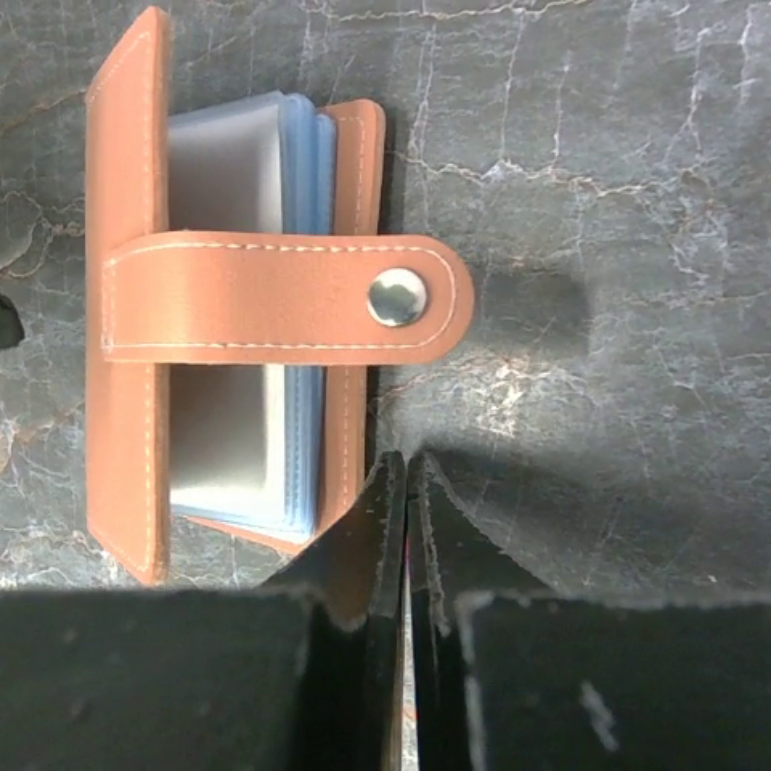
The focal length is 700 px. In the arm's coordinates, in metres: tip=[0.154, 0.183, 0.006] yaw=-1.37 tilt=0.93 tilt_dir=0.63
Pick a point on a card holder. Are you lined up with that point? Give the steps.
Card holder: pixel (204, 297)
Spot straight below the gripper: (420, 461)
Error right in the picture ≈ -0.006 m
Error up in the picture ≈ 0.034 m
Picture right, in the arm's axes = (cos(yaw), sin(yaw)) = (cos(-1.37), sin(-1.37)) = (0.199, -0.980)
Picture up, in the arm's axes = (-sin(yaw), cos(yaw)) = (0.980, 0.199)
Move = error right * picture right + error up * picture up = -0.006 * (0.199, -0.980) + 0.034 * (0.980, 0.199) = (0.032, 0.013) m
Target = tip + move = (0.154, 0.183) + (0.032, 0.013) = (0.186, 0.196) m
Distance to move = sqrt(0.032^2 + 0.013^2) = 0.035 m
Lined up (within 0.02 m)? 0.035 >= 0.02, so no
